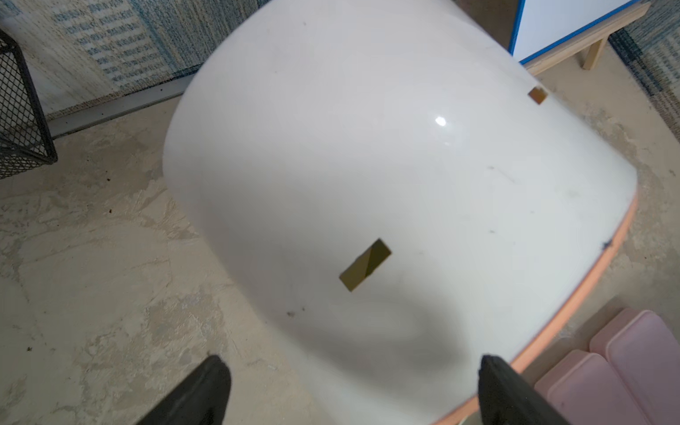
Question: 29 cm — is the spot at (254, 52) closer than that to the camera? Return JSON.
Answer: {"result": true}

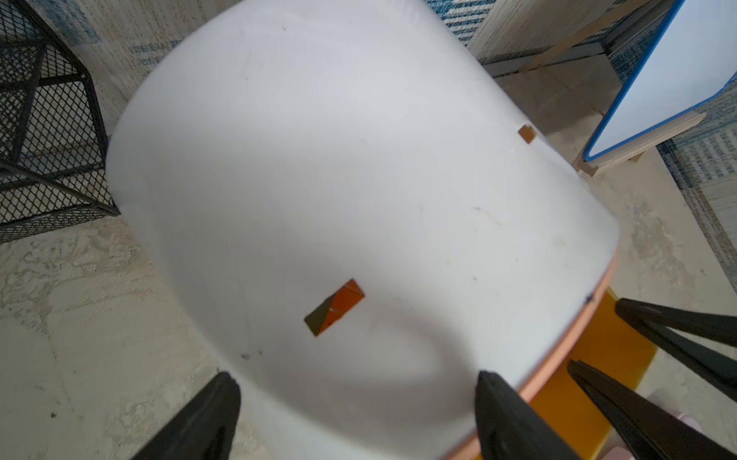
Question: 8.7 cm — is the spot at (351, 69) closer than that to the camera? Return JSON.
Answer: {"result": false}

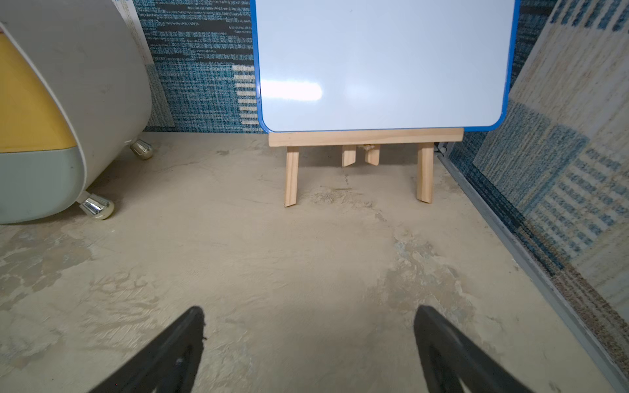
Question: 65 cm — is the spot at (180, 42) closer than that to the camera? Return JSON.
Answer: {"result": true}

